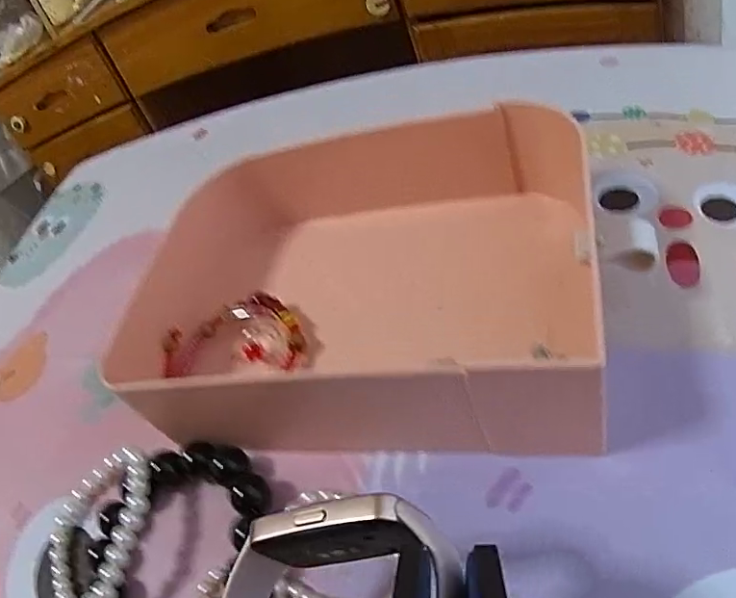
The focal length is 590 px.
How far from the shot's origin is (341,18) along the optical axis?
2.508 feet

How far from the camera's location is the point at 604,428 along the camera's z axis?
0.153 meters

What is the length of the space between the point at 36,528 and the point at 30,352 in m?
0.132

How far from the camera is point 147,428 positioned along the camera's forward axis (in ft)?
0.794

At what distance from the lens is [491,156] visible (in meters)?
0.242

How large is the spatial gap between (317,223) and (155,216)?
139 millimetres

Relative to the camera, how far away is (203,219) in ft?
0.869

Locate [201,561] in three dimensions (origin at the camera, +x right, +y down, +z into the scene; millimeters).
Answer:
(-62, 90, 188)

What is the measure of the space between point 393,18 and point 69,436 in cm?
69.0

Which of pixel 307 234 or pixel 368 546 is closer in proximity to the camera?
pixel 368 546

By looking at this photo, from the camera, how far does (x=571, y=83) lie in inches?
12.33

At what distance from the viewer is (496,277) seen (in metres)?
0.226

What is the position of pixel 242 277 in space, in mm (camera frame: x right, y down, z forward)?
(-59, -11, 274)

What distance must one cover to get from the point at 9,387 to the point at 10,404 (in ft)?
0.056

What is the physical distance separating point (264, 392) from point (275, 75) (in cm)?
82.6

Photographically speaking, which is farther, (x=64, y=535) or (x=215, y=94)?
(x=215, y=94)

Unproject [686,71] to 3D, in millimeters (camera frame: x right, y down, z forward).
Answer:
(180, -144, 294)

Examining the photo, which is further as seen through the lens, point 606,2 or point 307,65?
point 307,65

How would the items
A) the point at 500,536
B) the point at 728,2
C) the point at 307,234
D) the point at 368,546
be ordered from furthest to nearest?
the point at 728,2, the point at 307,234, the point at 500,536, the point at 368,546

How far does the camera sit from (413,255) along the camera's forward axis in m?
0.250

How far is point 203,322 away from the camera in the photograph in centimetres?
25.5

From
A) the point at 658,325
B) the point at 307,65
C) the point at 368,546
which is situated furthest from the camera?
the point at 307,65

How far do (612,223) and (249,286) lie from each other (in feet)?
0.535
